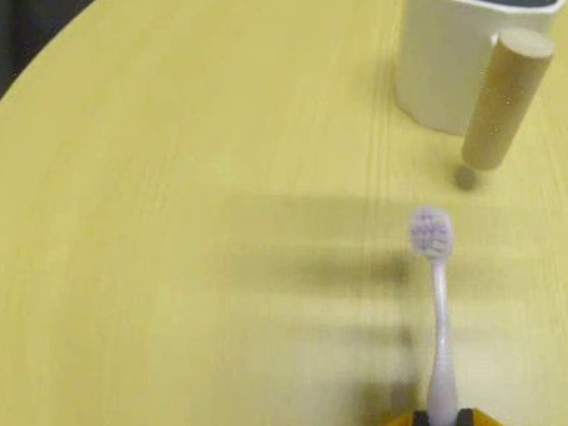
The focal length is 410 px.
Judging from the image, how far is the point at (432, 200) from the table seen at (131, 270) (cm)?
16.9 centimeters.

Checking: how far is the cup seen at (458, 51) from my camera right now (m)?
0.167 meters.

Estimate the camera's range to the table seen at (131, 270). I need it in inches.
8.3 inches.

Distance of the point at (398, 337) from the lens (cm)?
16.4 centimeters.

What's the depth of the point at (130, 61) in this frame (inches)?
12.8 inches.

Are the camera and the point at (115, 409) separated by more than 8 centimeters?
Yep.

